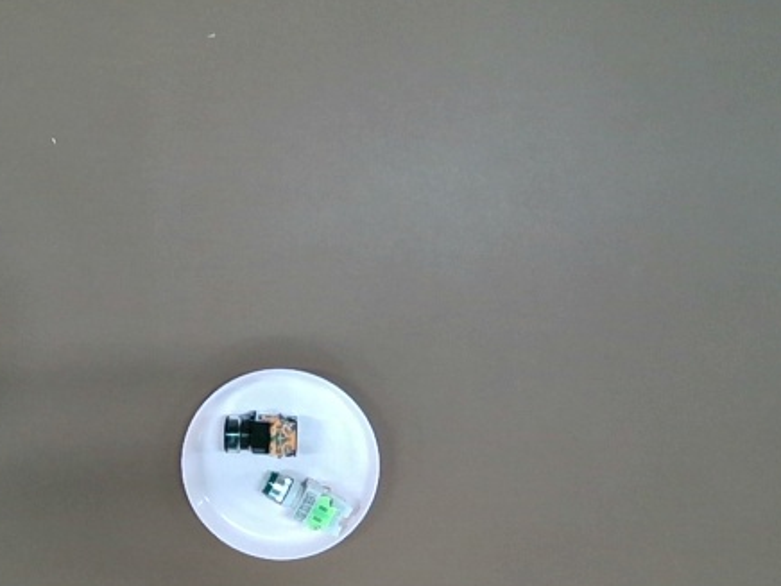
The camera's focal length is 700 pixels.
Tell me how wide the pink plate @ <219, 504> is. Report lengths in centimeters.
18.3

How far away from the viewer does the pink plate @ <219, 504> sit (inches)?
26.0

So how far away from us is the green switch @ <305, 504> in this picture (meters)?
0.638

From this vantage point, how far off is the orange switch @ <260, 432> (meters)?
0.624

